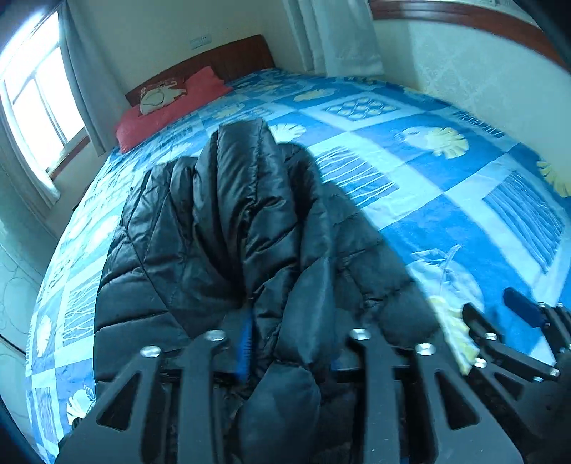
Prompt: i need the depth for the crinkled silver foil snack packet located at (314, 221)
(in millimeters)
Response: I can't find the crinkled silver foil snack packet in this picture.

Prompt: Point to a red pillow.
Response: (168, 107)

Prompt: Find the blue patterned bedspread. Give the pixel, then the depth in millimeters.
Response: (428, 214), 215 mm

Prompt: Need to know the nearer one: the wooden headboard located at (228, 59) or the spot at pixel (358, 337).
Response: the spot at pixel (358, 337)

